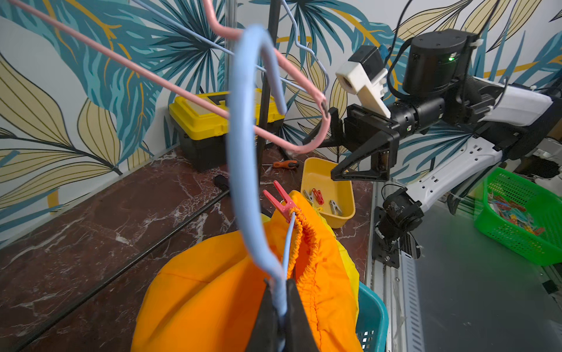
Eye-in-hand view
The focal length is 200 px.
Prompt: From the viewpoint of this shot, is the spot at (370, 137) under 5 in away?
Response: no

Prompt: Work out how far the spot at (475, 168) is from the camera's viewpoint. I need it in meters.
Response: 0.447 m

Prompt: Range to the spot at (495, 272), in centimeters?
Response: 57.8 cm

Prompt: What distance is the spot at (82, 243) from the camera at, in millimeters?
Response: 421 mm

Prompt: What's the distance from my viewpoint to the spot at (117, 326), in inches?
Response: 13.3 in

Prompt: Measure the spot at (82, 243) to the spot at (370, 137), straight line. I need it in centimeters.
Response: 60.0 cm

